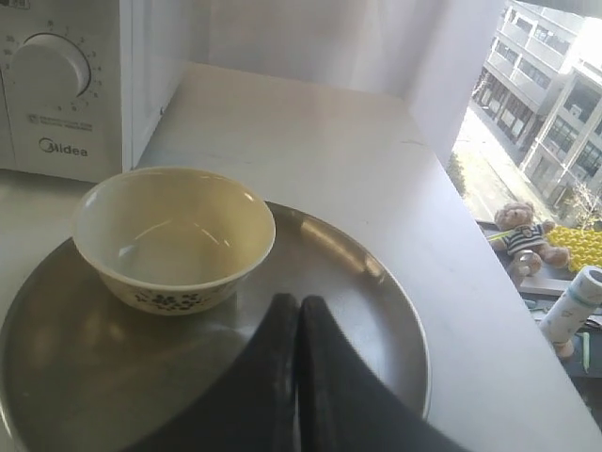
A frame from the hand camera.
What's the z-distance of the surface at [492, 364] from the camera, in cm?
32.4 cm
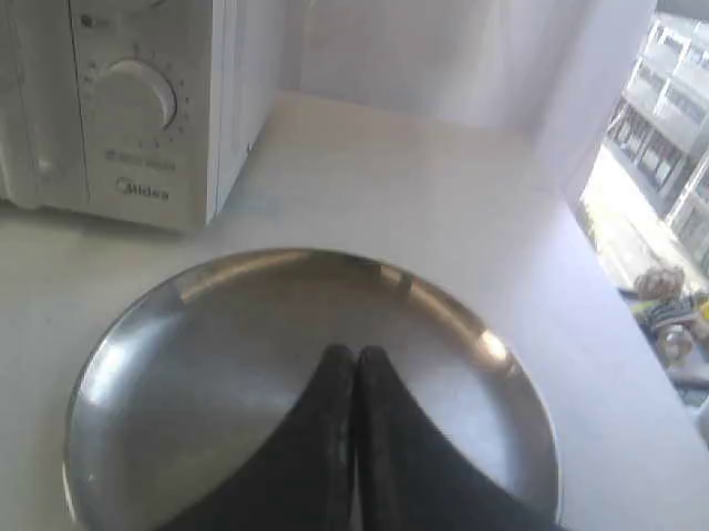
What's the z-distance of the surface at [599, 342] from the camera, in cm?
40.8 cm
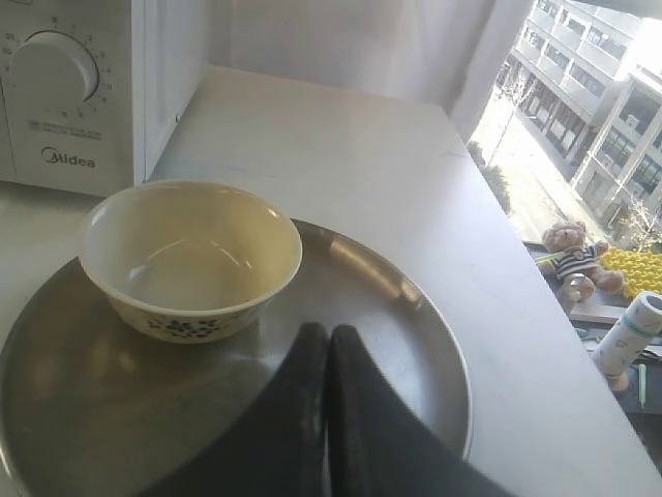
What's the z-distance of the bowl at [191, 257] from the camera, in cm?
36.6 cm
